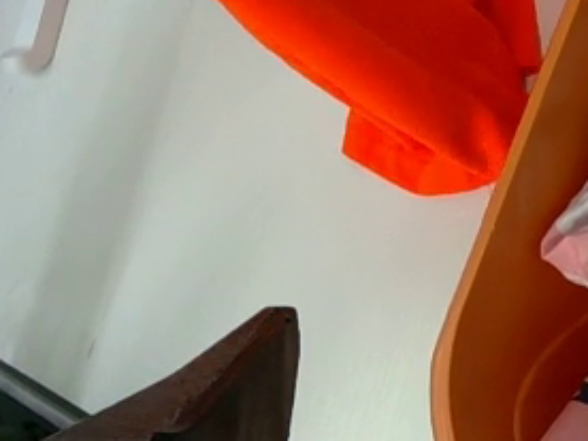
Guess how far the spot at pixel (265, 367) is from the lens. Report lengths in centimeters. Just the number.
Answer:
12.8
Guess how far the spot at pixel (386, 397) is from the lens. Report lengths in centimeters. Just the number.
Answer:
48.3
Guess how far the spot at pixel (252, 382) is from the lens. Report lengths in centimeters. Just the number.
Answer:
12.0
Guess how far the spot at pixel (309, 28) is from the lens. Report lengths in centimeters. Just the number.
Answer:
32.9
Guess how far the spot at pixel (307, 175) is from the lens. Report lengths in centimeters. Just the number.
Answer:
55.4
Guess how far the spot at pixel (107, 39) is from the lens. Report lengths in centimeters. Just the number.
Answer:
72.1
